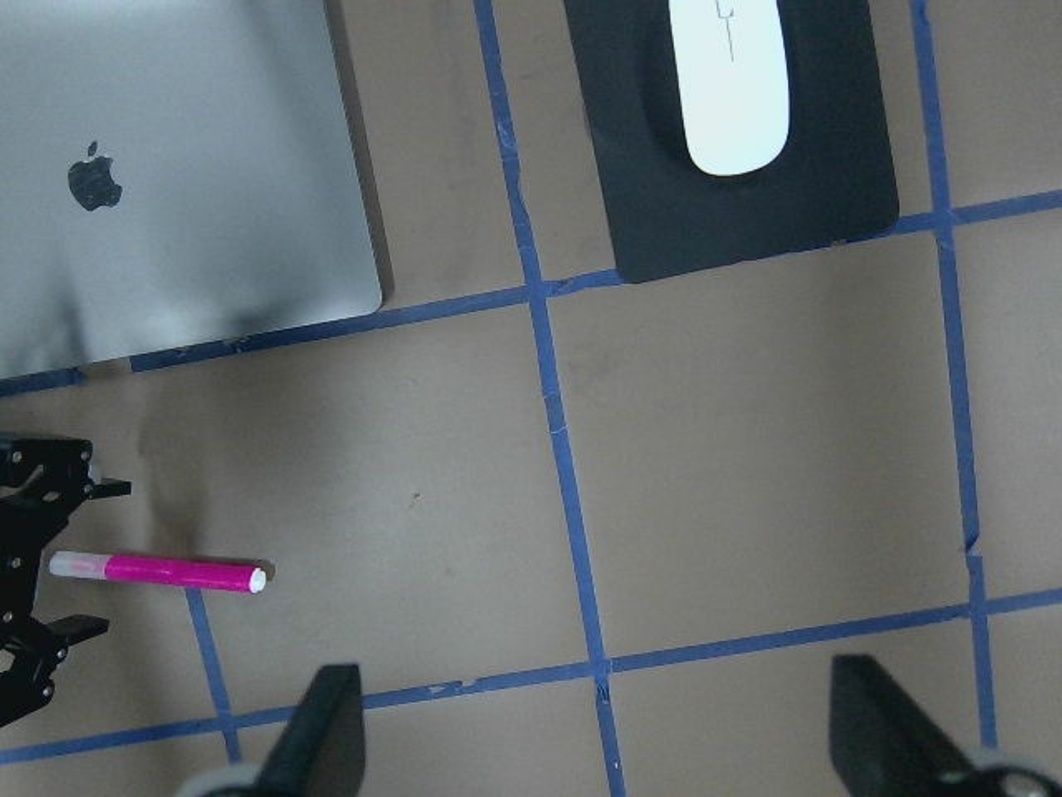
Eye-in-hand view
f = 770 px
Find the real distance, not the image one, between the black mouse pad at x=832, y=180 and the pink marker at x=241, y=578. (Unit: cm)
42.3 centimetres
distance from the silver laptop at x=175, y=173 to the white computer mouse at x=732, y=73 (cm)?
31.8 centimetres
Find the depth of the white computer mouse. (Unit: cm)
41.1 centimetres
